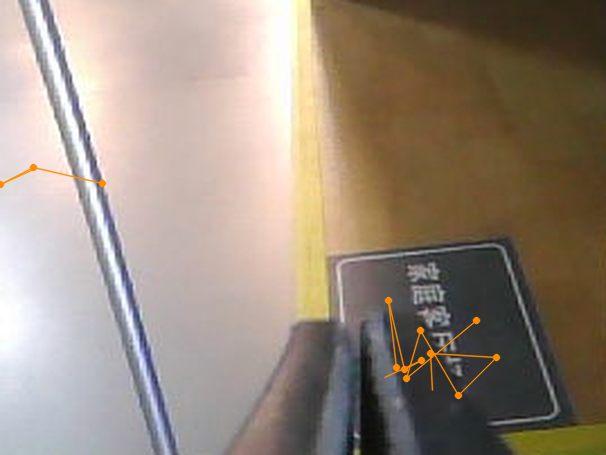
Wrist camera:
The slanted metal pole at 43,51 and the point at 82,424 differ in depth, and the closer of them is the slanted metal pole at 43,51.
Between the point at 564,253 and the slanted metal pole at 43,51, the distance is 1.01 m.
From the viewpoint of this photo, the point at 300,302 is 1.70 m away.
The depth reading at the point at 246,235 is 1.88 m.
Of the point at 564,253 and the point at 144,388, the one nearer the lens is the point at 144,388.
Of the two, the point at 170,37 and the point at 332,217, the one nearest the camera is the point at 332,217.
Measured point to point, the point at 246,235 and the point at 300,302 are 0.23 m apart.
